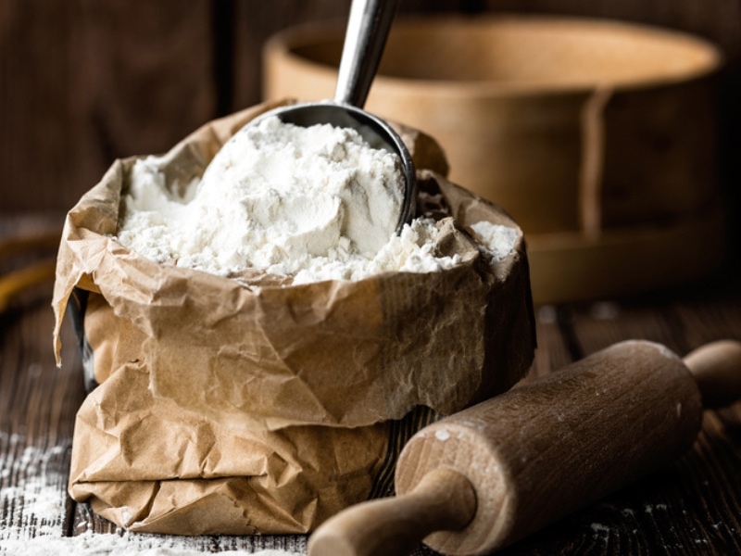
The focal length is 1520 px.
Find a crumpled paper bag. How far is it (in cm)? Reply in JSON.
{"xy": [275, 363], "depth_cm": 49.5}
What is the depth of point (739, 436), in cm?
62.7
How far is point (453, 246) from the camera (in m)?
0.53
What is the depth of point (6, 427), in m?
0.64
